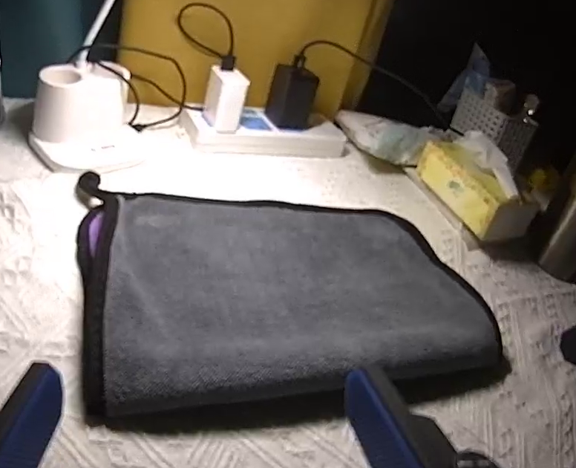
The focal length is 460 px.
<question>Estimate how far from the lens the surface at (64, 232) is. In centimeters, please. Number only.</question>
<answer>30.7</answer>
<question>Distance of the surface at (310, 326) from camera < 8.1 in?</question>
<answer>No.</answer>
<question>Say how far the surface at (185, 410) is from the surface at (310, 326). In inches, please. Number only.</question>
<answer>4.0</answer>
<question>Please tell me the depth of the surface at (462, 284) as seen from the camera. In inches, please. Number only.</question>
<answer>14.8</answer>
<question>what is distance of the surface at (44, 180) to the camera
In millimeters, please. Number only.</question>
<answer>348</answer>
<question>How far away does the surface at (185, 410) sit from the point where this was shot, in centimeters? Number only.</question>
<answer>23.3</answer>
